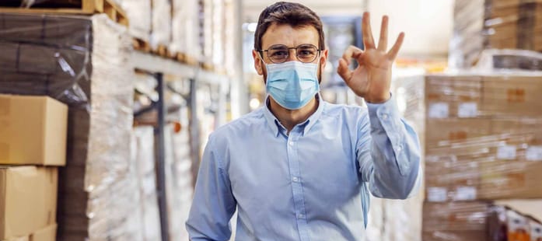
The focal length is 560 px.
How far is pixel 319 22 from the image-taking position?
72.9 inches

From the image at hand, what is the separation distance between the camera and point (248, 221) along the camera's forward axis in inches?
72.9

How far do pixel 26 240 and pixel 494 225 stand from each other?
124 inches

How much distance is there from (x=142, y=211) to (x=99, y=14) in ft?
7.20

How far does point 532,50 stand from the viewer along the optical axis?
185 inches

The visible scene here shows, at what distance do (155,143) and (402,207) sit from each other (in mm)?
2254

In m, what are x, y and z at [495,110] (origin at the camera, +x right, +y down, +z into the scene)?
(1.62, -0.07, 4.02)

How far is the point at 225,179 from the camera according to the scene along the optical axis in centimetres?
194

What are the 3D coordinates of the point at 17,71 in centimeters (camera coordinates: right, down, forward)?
(-130, -25, 289)

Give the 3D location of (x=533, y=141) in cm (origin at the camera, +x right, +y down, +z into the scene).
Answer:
(190, 15, 404)

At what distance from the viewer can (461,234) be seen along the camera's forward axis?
418 centimetres

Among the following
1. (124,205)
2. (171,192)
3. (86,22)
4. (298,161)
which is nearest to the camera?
(298,161)

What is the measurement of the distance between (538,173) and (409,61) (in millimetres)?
11029

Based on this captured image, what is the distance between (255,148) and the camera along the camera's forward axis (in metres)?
1.87

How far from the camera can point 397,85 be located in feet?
16.1

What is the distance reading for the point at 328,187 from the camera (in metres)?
1.77

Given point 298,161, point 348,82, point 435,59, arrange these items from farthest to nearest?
point 435,59 → point 298,161 → point 348,82

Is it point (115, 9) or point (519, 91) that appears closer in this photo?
point (115, 9)

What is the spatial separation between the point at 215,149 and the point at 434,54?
1405 centimetres

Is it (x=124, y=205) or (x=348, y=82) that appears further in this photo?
(x=124, y=205)

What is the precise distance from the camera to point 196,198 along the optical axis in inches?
77.7

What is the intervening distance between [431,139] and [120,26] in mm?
2287

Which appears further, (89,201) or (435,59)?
(435,59)
